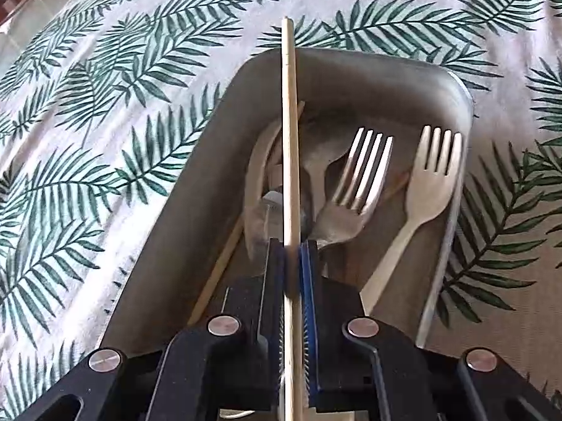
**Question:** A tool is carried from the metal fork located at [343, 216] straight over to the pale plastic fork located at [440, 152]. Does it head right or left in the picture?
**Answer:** right

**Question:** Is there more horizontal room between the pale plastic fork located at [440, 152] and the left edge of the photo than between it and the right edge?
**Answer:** yes

